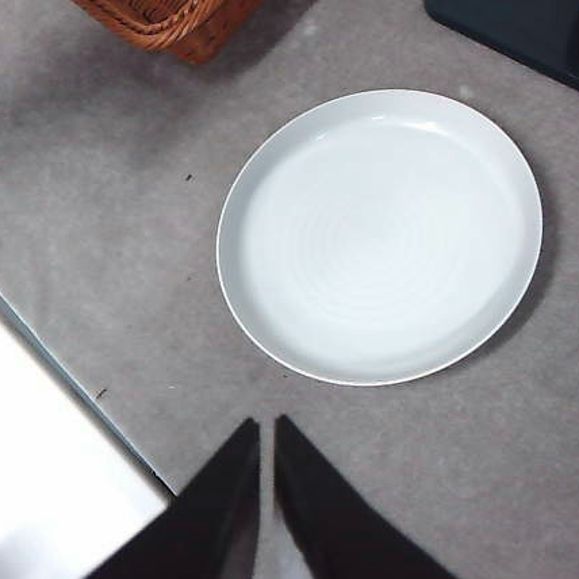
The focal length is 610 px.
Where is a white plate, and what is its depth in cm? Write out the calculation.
Pixel: (380, 230)
Endpoints: (218, 238), (540, 238)
Span in pixels = 540 - 218 = 322 px
Physical span ≈ 18.4 cm
Distance from the camera = focal length * physical span / span in pixels = 610 * 18.4 / 322 = 34.9 cm
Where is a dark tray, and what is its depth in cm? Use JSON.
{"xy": [530, 14], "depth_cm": 38.0}
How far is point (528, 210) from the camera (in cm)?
33.2
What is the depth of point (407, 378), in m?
0.317
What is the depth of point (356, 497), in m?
0.090
